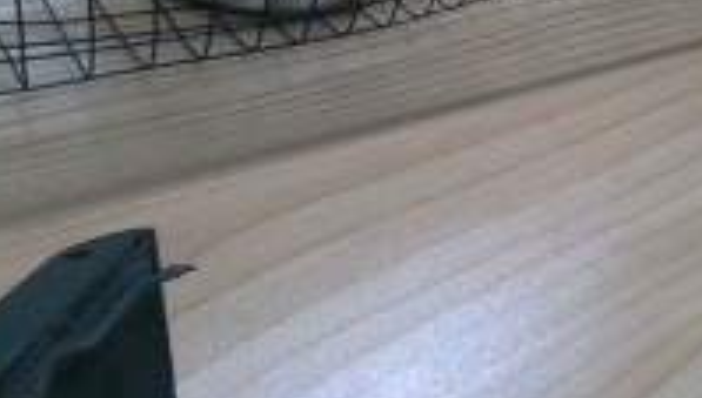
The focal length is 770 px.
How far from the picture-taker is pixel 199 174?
0.17 metres

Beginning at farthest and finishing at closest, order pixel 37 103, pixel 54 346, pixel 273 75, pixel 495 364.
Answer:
pixel 273 75 > pixel 37 103 > pixel 495 364 > pixel 54 346

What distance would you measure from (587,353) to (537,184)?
4.9 centimetres

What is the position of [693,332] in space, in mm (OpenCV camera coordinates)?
(79, 31, 168)

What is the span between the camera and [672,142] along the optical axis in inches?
8.46

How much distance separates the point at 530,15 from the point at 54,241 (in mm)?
159

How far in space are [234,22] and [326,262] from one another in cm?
7.8

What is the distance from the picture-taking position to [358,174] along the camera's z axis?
18.1cm

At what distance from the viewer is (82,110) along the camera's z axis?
17.8 centimetres

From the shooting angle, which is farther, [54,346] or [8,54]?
[8,54]

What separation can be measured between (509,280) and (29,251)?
98 millimetres

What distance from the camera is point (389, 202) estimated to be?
177 millimetres

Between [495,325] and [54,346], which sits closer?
[54,346]

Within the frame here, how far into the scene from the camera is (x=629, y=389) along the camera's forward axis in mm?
155

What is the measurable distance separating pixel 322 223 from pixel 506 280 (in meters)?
0.04

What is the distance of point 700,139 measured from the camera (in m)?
0.22

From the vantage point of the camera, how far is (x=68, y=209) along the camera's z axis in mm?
159

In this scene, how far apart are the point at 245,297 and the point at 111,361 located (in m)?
0.07

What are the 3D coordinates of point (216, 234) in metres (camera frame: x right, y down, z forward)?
(-0.027, 0.008, 0.162)

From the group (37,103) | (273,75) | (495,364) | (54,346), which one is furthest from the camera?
(273,75)

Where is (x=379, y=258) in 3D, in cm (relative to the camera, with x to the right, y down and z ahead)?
(0.6, 1.3, 16.6)

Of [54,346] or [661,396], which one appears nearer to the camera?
[54,346]

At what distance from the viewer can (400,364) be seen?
0.15m
